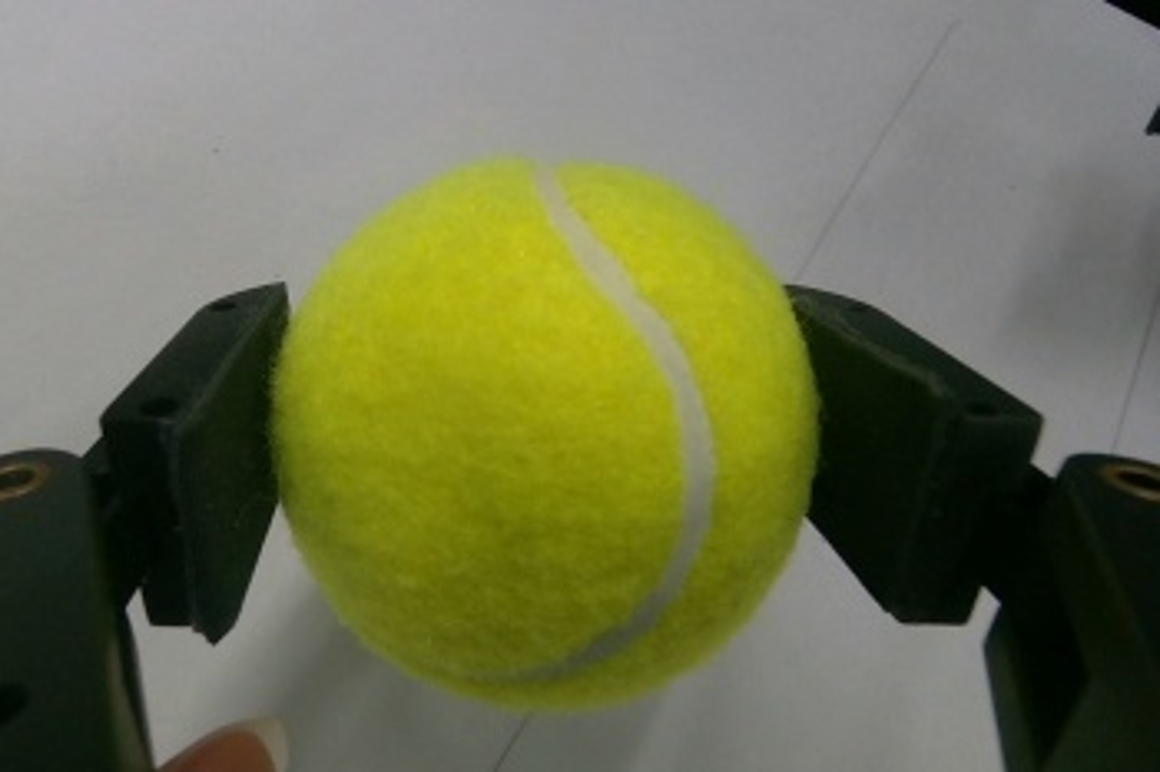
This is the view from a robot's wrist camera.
Edge to edge, the tennis ball at (545,389) spans 6.6 centimeters.
